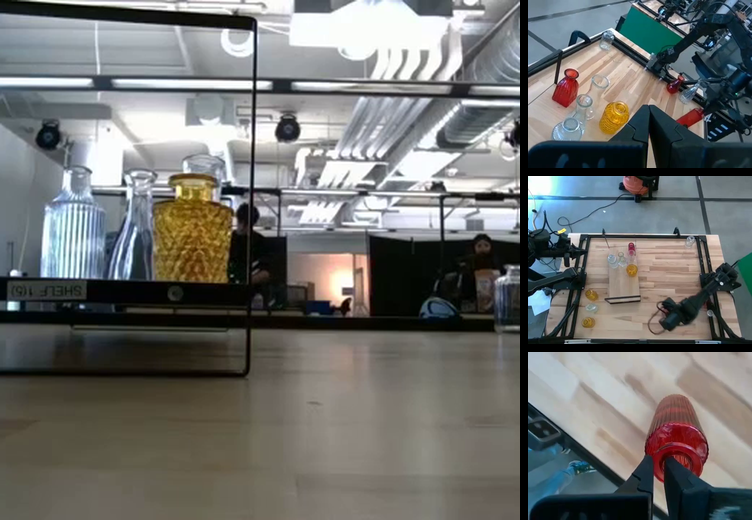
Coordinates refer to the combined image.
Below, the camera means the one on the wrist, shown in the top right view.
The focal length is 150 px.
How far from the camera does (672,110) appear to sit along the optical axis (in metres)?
0.748

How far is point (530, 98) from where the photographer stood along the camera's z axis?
1.478 feet

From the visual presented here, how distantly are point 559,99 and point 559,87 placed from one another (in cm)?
4.1

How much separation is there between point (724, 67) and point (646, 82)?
6.824ft

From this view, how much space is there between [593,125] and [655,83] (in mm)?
460

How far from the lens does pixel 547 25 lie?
2095 millimetres

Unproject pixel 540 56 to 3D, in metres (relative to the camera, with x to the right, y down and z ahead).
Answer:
(-1.115, -0.305, 1.652)

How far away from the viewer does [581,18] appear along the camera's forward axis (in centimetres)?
265.0

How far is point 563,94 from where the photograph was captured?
1.367 feet

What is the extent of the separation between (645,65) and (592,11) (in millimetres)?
2774

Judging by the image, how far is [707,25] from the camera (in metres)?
0.623

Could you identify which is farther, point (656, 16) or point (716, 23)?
point (656, 16)

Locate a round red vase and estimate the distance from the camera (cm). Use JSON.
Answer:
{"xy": [673, 86], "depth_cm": 82.0}

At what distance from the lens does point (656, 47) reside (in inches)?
72.60

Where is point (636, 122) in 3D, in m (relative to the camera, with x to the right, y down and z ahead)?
(-0.002, 0.019, 0.075)

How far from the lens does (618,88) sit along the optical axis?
2.193 ft

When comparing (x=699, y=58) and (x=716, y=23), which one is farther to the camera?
(x=699, y=58)

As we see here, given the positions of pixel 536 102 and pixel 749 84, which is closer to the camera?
pixel 536 102
